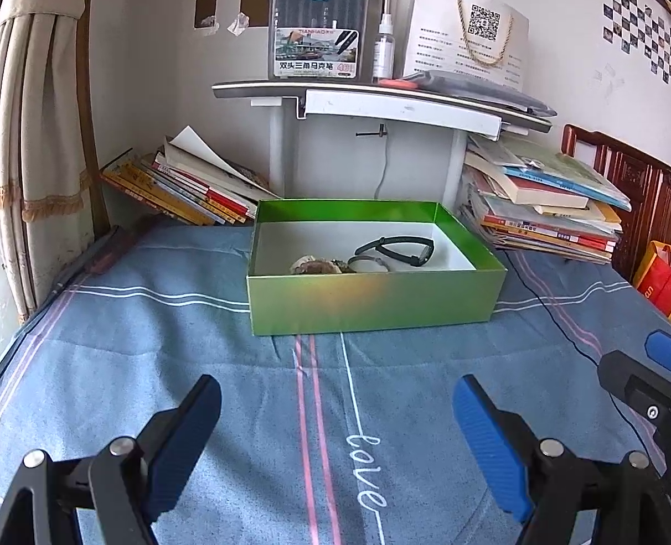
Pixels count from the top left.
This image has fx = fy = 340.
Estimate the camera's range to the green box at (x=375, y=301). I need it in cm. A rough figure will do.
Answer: 33
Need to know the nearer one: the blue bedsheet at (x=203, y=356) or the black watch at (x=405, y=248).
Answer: blue bedsheet
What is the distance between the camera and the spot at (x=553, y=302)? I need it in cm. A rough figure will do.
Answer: 42
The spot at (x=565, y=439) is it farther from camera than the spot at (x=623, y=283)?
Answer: No.
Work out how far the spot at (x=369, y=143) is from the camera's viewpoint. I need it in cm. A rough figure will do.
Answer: 66
